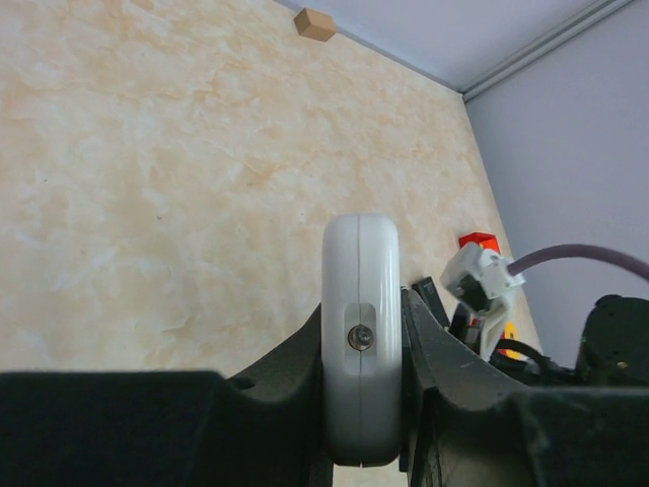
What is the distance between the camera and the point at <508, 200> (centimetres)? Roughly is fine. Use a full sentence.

From the lens, the point at <508, 200> is about 86 cm away.

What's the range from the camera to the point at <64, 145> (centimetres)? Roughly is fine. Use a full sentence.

The point at <64, 145> lies at roughly 34 cm from the camera.

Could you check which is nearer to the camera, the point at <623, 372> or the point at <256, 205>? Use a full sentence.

Of the point at <623, 372> and the point at <256, 205>, the shallower in depth is the point at <623, 372>.

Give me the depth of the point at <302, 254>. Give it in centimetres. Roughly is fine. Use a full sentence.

The point at <302, 254> lies at roughly 46 cm from the camera.

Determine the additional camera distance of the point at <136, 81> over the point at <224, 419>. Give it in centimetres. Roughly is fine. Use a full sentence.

The extra depth of the point at <136, 81> over the point at <224, 419> is 36 cm.

